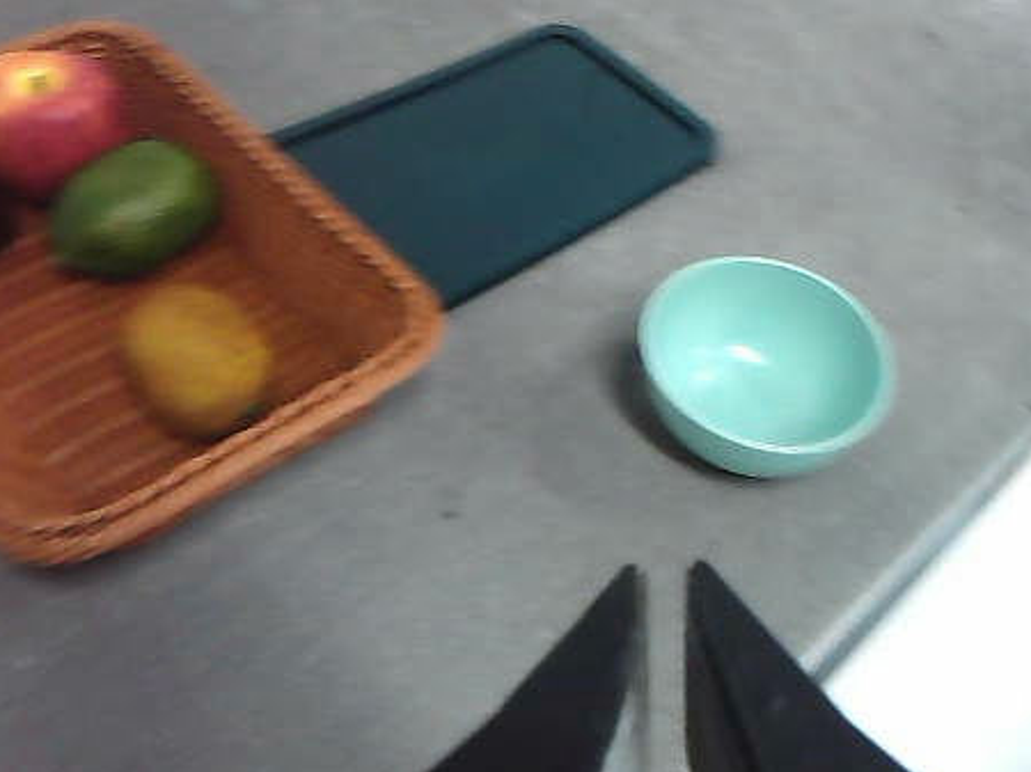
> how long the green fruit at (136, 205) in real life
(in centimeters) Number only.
8
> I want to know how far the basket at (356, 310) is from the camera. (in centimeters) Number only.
48
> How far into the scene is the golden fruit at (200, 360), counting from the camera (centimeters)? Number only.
44
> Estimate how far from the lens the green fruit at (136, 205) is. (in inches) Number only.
19
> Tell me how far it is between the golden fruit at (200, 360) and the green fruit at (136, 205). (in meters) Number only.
0.10
